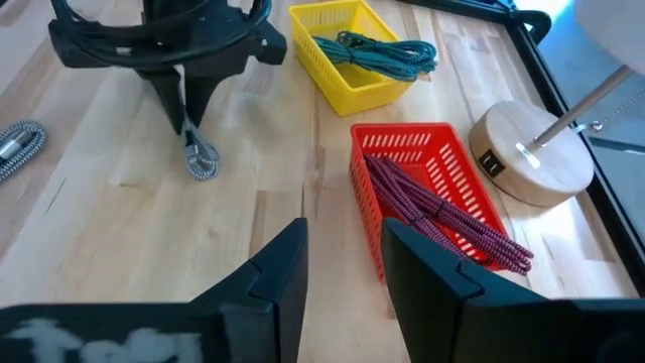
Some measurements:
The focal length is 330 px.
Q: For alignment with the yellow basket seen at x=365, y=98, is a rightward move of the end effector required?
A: Yes.
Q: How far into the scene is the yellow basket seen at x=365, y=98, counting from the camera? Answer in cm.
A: 36.8 cm.
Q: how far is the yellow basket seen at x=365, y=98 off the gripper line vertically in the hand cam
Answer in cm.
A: Up by 1.2 cm.
